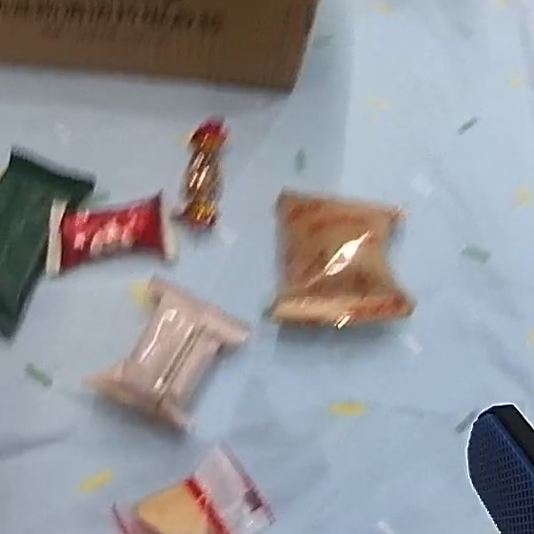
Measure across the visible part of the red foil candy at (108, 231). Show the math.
Physical size ≈ 6.1 cm
Endpoints: (49, 239), (169, 223)
Size in the image = √((169 - 49)² + (239 - 223)²) = 121 px
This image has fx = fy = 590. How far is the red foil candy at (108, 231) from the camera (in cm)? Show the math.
Depth = focal length · physical size / size in the image = 590 · 6.1 / 121 = 29.7 cm
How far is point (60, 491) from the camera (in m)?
0.24
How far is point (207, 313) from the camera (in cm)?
26.3
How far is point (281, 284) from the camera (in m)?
0.29
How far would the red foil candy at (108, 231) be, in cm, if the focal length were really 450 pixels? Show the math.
Depth = focal length · physical size / size in the image = 450 · 6.1 / 121 = 22.7 cm
